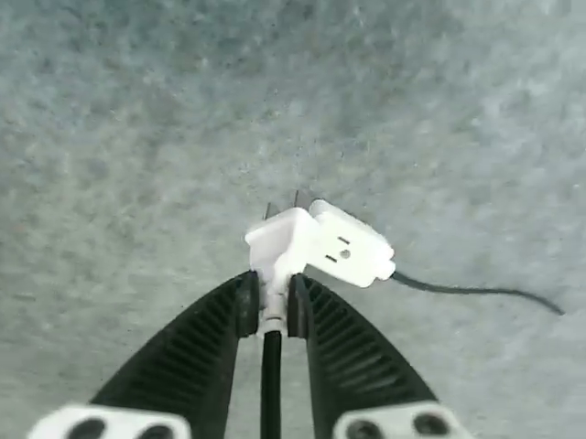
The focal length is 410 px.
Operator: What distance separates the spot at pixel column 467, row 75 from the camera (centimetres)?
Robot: I'd estimate 19.8 cm.
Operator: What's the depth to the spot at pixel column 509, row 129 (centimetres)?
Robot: It's roughly 21.2 cm from the lens.
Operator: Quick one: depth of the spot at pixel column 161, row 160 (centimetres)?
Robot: Depth: 20.5 cm.
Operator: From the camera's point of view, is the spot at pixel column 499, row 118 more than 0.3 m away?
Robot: no
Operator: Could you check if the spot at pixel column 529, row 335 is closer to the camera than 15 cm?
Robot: no
